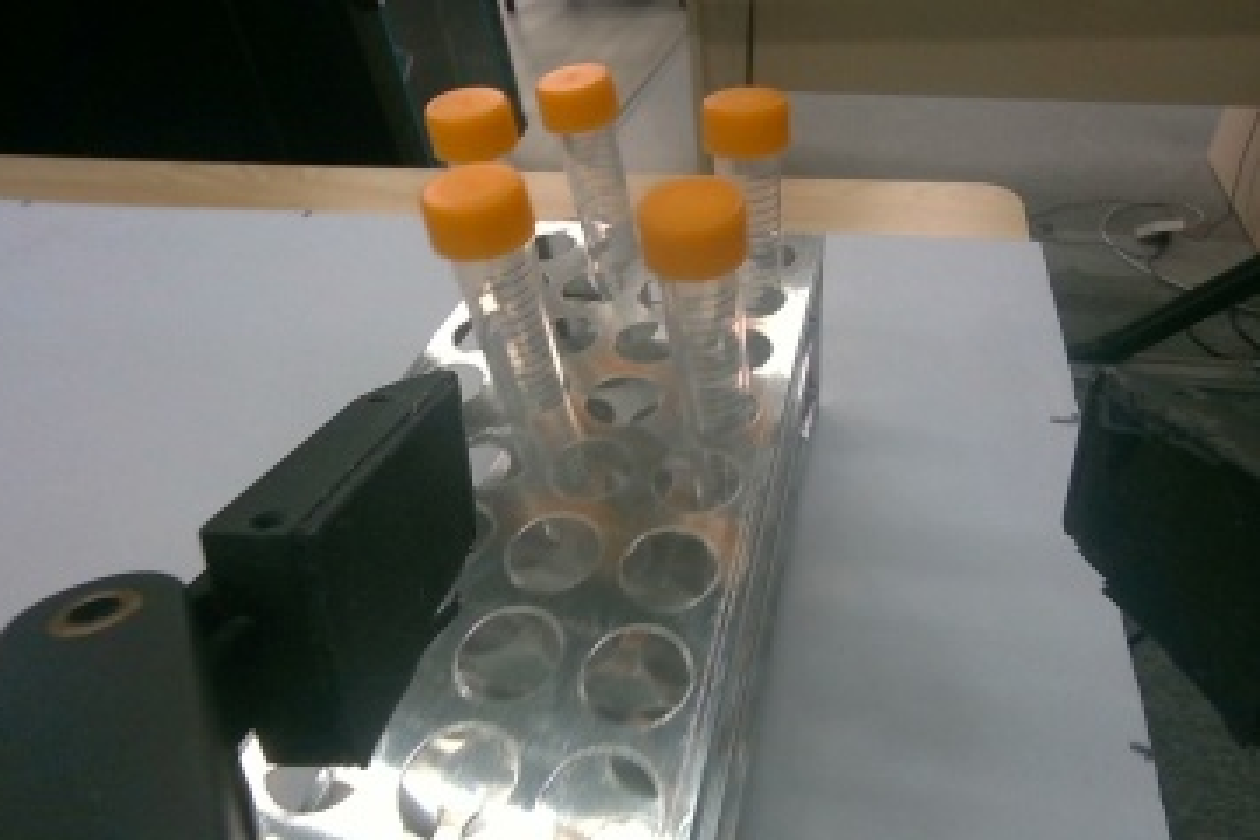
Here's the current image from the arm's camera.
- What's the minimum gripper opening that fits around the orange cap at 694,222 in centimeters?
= 1.9
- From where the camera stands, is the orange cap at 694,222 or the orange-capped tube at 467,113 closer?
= orange cap
